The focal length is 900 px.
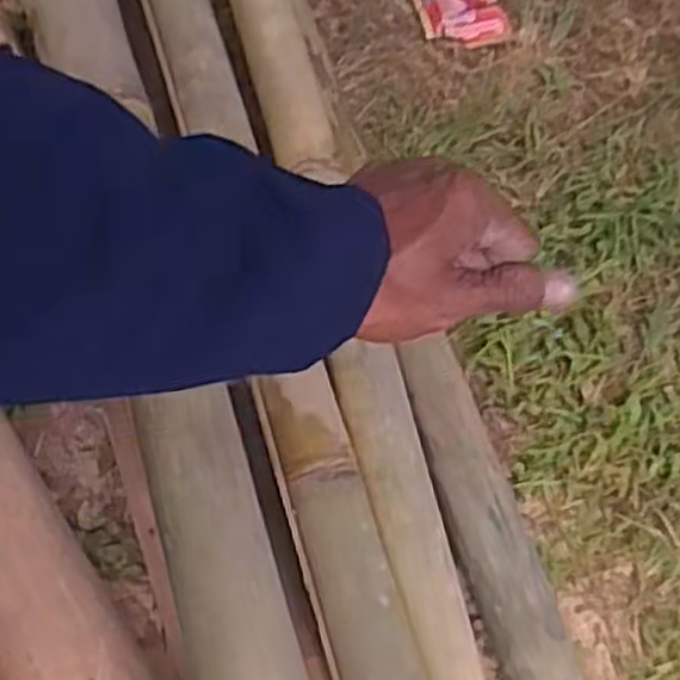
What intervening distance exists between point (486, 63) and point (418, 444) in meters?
0.422

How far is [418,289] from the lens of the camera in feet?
1.290

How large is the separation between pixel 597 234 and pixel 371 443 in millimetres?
305

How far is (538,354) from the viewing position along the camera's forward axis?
762mm

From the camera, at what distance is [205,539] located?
51.2cm

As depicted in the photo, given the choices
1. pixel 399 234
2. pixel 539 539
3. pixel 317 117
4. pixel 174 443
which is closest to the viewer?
pixel 399 234

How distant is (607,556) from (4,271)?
0.524 metres

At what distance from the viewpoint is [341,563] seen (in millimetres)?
587

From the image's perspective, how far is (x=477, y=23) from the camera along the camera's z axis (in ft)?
2.972

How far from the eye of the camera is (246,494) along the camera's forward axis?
0.524 m

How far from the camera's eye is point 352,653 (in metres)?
0.562

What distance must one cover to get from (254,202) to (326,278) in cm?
4.7

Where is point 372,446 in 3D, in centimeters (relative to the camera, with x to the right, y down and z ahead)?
(2.3, 7.6, 64.4)

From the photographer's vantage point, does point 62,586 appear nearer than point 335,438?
Yes

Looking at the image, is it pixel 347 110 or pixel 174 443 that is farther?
pixel 347 110

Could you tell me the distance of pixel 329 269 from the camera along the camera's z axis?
0.380 m

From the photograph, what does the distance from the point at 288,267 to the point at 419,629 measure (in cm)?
33.6

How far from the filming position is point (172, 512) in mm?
521

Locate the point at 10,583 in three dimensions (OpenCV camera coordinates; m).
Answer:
(-0.206, 0.152, 0.537)

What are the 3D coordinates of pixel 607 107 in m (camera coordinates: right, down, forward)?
(0.244, -0.212, 0.891)

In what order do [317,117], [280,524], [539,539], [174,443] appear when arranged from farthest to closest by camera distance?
[317,117] → [539,539] → [280,524] → [174,443]

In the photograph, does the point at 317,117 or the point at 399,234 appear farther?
the point at 317,117

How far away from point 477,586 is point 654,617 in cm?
14.0
